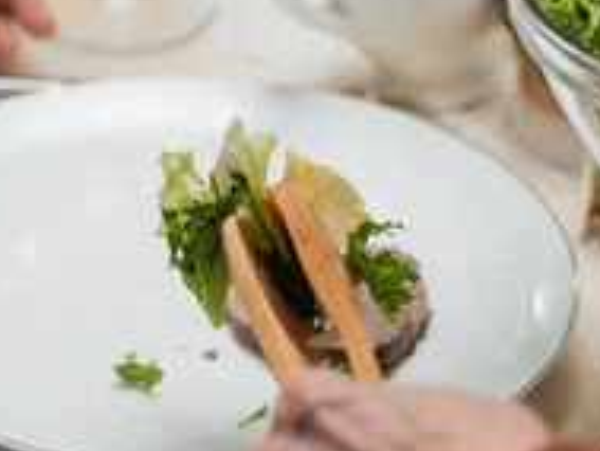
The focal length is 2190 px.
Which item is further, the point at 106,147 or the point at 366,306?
the point at 106,147

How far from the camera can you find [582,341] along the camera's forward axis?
1.02 metres

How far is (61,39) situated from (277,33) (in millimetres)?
125

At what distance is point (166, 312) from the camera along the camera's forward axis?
39.2 inches

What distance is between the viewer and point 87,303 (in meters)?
1.00

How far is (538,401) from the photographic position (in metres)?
0.98

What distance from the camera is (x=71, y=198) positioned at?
3.54ft

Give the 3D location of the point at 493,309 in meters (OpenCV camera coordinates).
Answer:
(0.09, 0.04, 1.00)

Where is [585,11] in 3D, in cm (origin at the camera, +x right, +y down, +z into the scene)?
(12, -9, 93)

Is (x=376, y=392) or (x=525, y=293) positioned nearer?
(x=376, y=392)

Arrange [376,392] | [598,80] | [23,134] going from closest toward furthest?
[376,392] → [598,80] → [23,134]

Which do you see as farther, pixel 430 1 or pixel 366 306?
pixel 430 1

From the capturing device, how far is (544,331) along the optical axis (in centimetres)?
97

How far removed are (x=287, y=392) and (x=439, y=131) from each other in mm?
406

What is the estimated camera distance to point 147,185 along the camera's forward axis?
1.09 metres

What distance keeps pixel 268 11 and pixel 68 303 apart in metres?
0.35

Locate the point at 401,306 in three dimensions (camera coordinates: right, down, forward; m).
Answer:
(0.04, 0.04, 0.96)

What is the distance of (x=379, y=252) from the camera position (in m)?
0.96

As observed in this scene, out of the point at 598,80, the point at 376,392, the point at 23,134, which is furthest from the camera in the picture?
the point at 23,134

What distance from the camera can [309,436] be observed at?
72 centimetres

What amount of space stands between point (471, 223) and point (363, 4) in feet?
0.51

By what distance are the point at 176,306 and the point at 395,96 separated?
10.1 inches

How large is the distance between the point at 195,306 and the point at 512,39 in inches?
11.7
